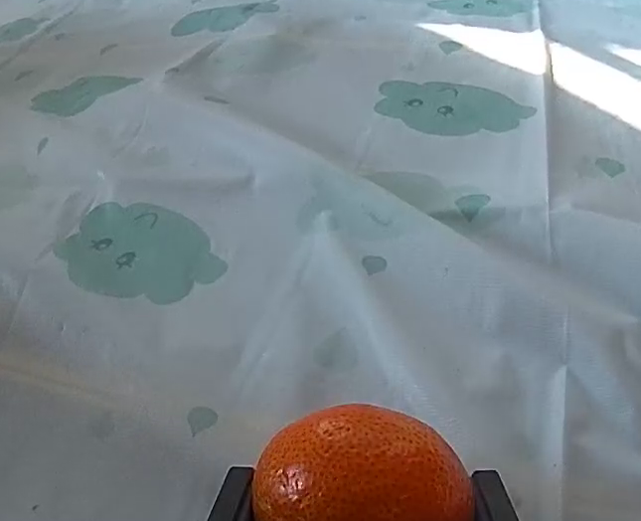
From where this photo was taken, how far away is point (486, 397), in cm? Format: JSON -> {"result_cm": 14.0}
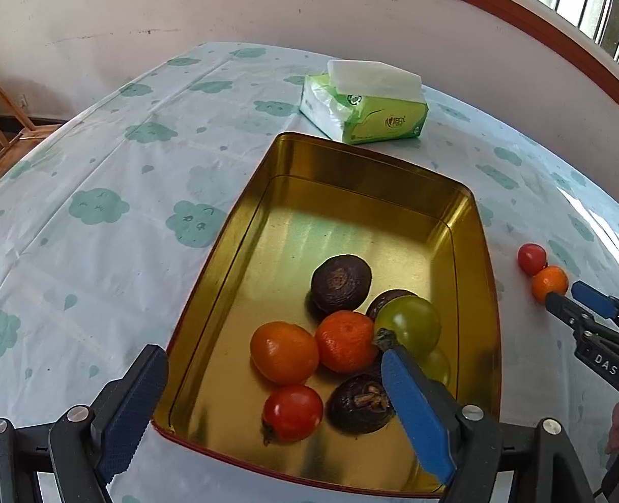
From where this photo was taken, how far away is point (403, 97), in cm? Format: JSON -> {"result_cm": 32.3}
